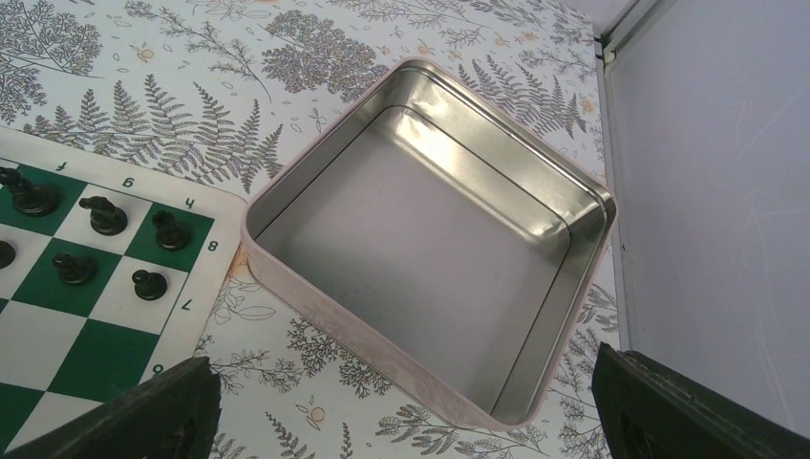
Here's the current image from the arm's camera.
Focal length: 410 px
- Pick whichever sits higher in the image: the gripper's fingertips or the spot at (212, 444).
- The gripper's fingertips.
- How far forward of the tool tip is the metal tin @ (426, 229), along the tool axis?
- 19.8 centimeters.
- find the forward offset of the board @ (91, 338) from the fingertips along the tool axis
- 9.1 centimeters.
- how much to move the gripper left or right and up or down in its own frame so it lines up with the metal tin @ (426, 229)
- Right 0.7 centimeters, down 5.3 centimeters.
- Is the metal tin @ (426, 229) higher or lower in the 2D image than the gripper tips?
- Higher.
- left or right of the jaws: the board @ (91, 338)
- Left.
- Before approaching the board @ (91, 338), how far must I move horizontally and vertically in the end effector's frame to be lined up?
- Left 16.9 centimeters, down 6.9 centimeters.
